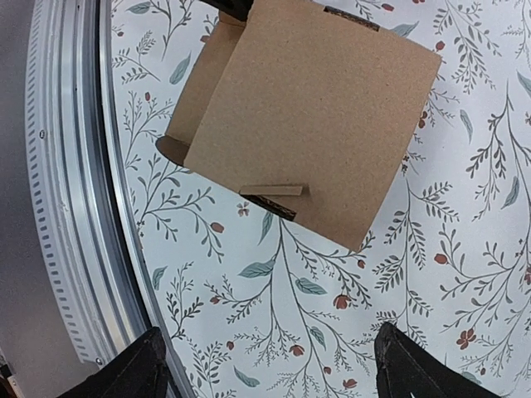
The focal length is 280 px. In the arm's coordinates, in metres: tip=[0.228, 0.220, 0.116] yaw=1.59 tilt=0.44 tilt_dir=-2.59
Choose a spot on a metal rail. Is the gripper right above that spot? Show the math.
Metal rail: pixel (67, 166)
Where the gripper would land: (304, 261)
Gap right in the picture ≈ -0.245 m
Gap up in the picture ≈ 0.084 m
Picture right, in the arm's axes = (cos(yaw), sin(yaw)) = (cos(1.59), sin(1.59)) = (-0.019, 1.000)
Picture up, in the arm's axes = (-sin(yaw), cos(yaw)) = (-1.000, -0.019)
Move = gap right * picture right + gap up * picture up = -0.245 * (-0.019, 1.000) + 0.084 * (-1.000, -0.019) = (-0.079, -0.247) m
New position = tip + move = (0.228, 0.220) + (-0.079, -0.247) = (0.149, -0.027) m
Distance to move = sqrt((-0.079)^2 + (-0.247)^2) = 0.259 m
Lined up (within 0.02 m)? 0.259 >= 0.02, so no
